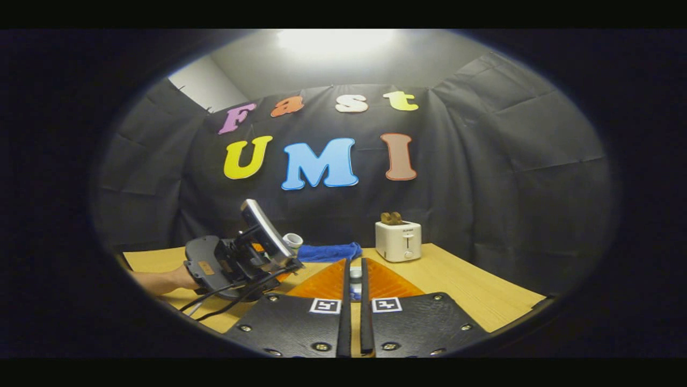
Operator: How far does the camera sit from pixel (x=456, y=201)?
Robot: 626 mm
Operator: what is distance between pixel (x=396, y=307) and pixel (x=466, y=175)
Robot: 806 mm
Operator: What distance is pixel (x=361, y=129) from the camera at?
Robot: 739 mm
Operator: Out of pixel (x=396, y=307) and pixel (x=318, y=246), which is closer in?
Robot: Pixel (x=396, y=307)
